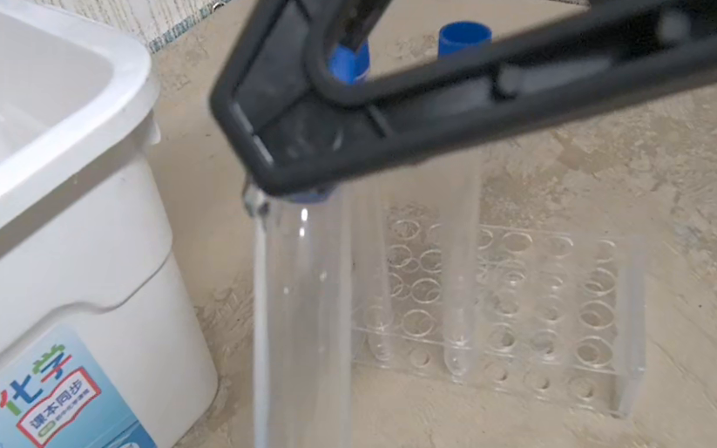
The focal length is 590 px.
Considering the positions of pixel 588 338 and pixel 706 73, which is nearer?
pixel 706 73

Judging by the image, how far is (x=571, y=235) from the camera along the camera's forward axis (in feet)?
1.140

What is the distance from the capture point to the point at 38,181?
15.7 centimetres

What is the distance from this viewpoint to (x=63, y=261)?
0.183 meters

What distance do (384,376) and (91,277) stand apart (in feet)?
0.514

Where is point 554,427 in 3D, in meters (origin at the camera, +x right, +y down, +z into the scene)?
(0.088, 0.087, 0.267)

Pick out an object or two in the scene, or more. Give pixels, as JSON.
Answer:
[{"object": "clear test tube", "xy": [298, 416]}, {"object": "clear rack", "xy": [524, 315]}]

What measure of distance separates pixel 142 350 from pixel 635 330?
0.234 meters

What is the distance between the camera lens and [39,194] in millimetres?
158

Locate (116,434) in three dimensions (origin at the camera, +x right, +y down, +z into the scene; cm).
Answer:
(-10.4, 8.4, 23.5)

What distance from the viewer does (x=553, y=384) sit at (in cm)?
28.1

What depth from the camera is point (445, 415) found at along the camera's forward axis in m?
0.278

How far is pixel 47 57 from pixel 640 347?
290 millimetres

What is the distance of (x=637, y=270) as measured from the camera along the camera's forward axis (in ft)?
1.063

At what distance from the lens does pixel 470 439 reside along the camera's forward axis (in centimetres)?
26.8

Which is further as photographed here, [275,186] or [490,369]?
[490,369]

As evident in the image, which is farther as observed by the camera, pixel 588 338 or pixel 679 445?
pixel 588 338

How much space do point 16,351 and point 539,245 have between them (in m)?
0.273
